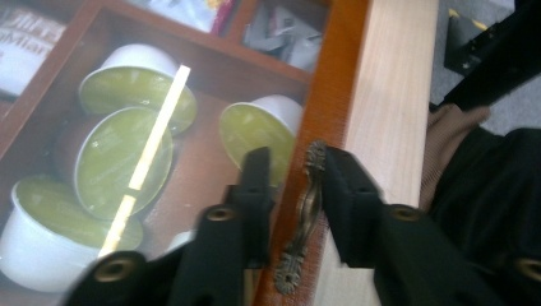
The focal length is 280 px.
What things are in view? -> A wooden compartmented box with an ornate metal handle, white capsules with green lids, some packets, a light wooden surface, black gripper fingers, and part of a person in dark clothing.
Who is nearer to the camera, the small ornate brass handle at pixel (306, 205) or the green-foiled white coffee capsules at pixel (123, 158)? Reply in plain English. -> the small ornate brass handle
What's the z-distance of the spot at pixel (332, 77) from the camera (cm)? Reply in plain English. -> Approximately 14.1 cm.
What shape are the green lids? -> Round and flat
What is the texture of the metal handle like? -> It has an ornate, raised decorative pattern at its ends.
